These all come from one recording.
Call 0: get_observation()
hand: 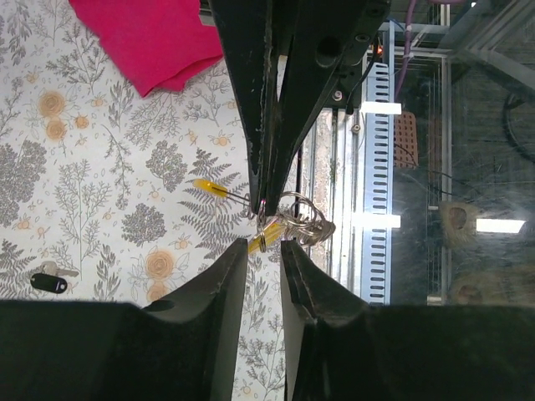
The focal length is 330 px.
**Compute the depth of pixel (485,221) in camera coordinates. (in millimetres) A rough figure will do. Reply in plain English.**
The estimated depth of pixel (485,221) from the camera is 448 mm.

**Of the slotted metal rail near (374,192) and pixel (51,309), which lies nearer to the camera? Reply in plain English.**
In the comparison between the slotted metal rail near (374,192) and pixel (51,309), the closer to the camera is pixel (51,309).

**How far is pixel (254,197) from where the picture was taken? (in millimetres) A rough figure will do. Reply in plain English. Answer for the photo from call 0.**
Relative to the camera, pixel (254,197) sits at a depth of 147 mm.

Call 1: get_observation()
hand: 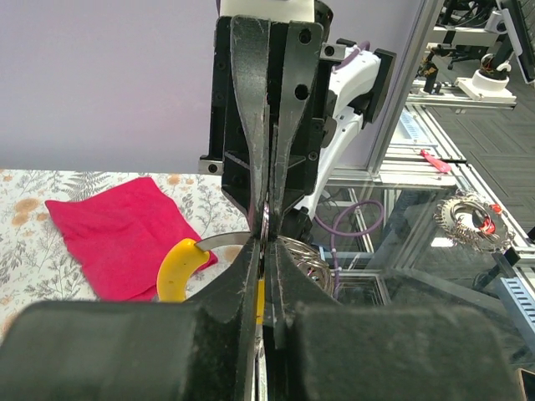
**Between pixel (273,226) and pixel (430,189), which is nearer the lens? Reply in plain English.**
Of pixel (430,189) and pixel (273,226), the camera is closer to pixel (273,226).

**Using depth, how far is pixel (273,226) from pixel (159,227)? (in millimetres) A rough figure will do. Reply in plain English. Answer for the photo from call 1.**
Pixel (273,226) and pixel (159,227) sit about 529 mm from each other.

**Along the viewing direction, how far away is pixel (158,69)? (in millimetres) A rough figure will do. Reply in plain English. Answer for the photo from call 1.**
Relative to the camera, pixel (158,69) sits at a depth of 659 mm.

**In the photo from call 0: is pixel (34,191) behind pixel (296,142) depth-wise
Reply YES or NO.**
YES

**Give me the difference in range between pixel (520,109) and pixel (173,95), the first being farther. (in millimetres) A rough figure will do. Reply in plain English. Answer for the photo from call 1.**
The depth offset of pixel (520,109) relative to pixel (173,95) is 2486 mm.

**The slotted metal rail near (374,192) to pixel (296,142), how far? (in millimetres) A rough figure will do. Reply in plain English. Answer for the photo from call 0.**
Pixel (296,142) lies at a distance from the slotted metal rail near (374,192) of about 354 mm.

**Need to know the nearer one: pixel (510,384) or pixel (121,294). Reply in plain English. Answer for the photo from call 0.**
Between pixel (510,384) and pixel (121,294), the one that comes first in depth is pixel (510,384).

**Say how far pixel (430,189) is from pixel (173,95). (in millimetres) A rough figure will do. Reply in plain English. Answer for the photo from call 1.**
Going straight from pixel (430,189) to pixel (173,95) covers 651 mm.

